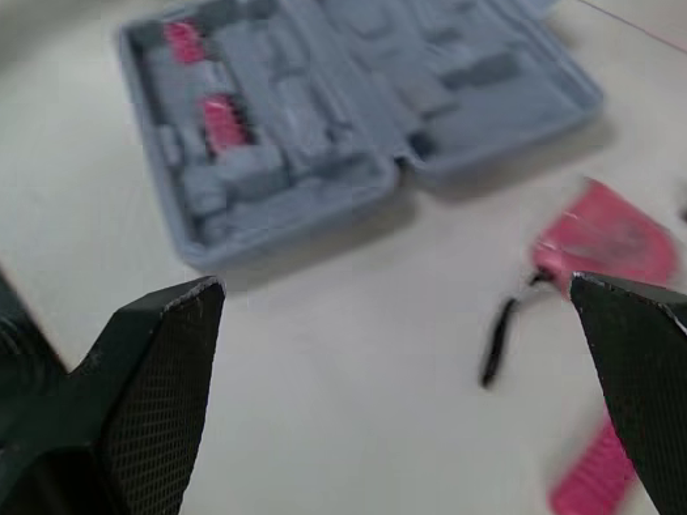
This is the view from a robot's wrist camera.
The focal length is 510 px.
Q: Let me check the distance from pixel x=484, y=348 to the tape measure at x=607, y=243.
a) 5.3 centimeters b) 8.3 centimeters
A: b
Q: Give me the depth of the tape measure at x=607, y=243.
a) 88.1 centimeters b) 47.1 centimeters c) 25.2 centimeters
A: c
Q: Verify: pixel x=454, y=377 has smaller depth from the camera than pixel x=637, y=408.
a) Yes b) No
A: b
Q: Determine the distance from pixel x=637, y=408 to pixel x=534, y=296.
a) 87.7 centimeters b) 17.7 centimeters c) 51.5 centimeters d) 30.2 centimeters
A: b
Q: Would pixel x=411, y=47 be more than 15 centimeters from the camera in this shot?
a) Yes b) No
A: a
Q: What distance is pixel x=534, y=296 from the camera at?
a) 24.9 centimeters b) 50.5 centimeters
A: a
Q: Okay, pixel x=666, y=507 versus pixel x=484, y=348: which one's closer to the camera?
a) pixel x=666, y=507 b) pixel x=484, y=348
A: a
Q: Say the depth of pixel x=140, y=382.
a) 6.4 centimeters b) 4.2 centimeters c) 14.7 centimeters d) 9.7 centimeters
A: a
